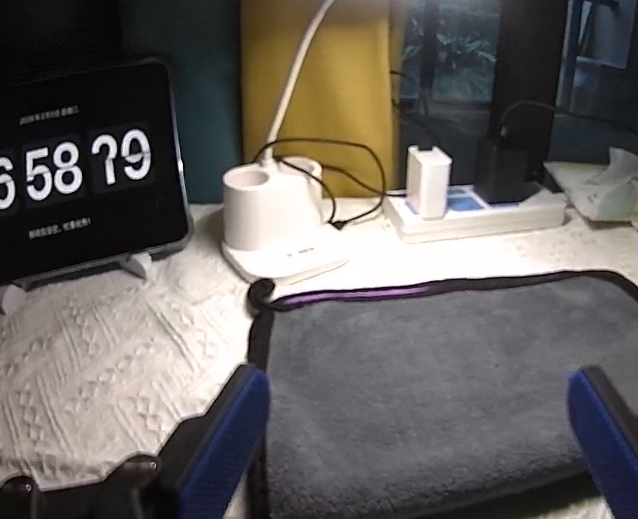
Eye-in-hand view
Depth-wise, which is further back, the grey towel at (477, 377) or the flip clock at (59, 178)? The flip clock
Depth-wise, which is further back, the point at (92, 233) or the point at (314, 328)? The point at (92, 233)
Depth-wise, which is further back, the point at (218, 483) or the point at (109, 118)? The point at (109, 118)
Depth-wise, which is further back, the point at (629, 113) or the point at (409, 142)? The point at (629, 113)
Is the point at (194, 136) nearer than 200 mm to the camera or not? No
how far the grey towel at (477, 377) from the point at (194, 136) Around 352 mm
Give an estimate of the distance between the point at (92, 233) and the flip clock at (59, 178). Around 59 mm
